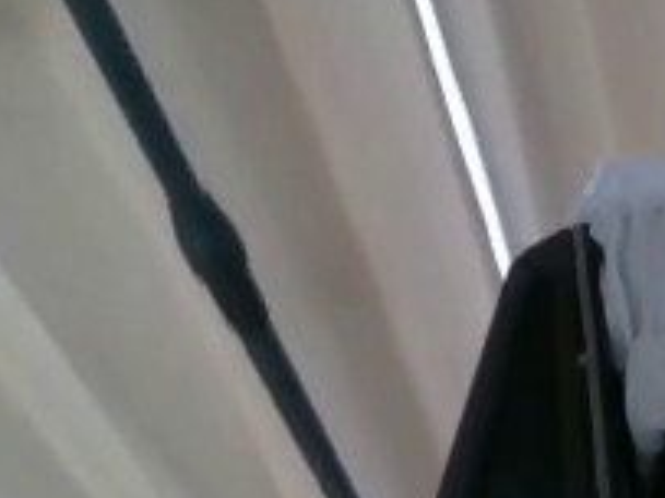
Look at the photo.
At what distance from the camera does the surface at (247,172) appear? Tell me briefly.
36.2 in, roughly.
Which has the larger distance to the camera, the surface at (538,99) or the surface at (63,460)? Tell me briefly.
It's the surface at (63,460).
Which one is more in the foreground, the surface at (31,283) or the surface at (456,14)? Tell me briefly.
Going with the surface at (456,14).
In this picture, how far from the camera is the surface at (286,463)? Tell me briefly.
Roughly 45.2 in from the viewpoint.
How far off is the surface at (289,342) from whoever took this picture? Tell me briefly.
Depth: 40.3 in.
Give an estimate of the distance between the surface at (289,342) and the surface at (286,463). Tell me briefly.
Roughly 7.4 in in a straight line.
